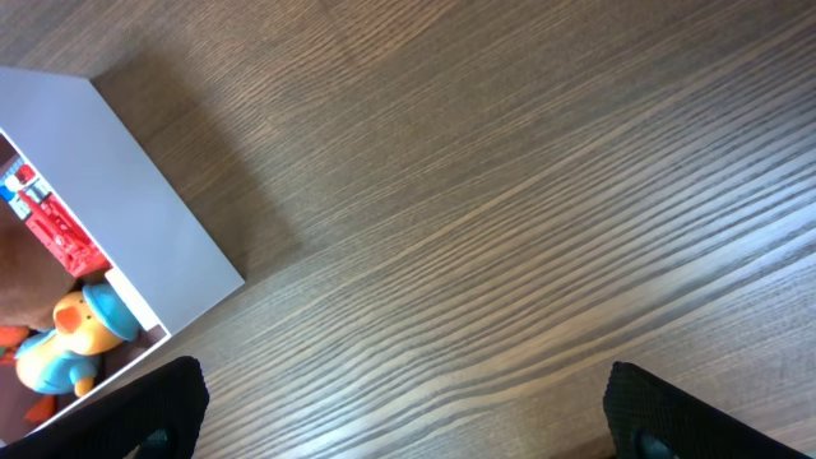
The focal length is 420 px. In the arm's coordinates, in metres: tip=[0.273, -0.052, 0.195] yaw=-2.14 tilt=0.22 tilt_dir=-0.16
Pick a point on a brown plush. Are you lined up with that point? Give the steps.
Brown plush: pixel (35, 279)
Where the gripper would land: (432, 212)
Offset right in the picture ≈ -0.281 m
Offset up in the picture ≈ -0.048 m
Picture right, in the arm's axes = (cos(yaw), sin(yaw)) = (cos(-2.14), sin(-2.14)) = (-0.539, -0.842)
Picture up, in the arm's axes = (-sin(yaw), cos(yaw)) = (0.842, -0.539)
Move = offset right × picture right + offset up × picture up = -0.281 × (-0.539, -0.842) + (-0.048) × (0.842, -0.539) = (0.111, 0.262) m
Goal = tip + move = (0.273, -0.052) + (0.111, 0.262) = (0.384, 0.210) m
Distance to move = √(0.111² + 0.262²) = 0.285 m
Lined up (within 0.02 m)? 0.285 ≥ 0.02, so no
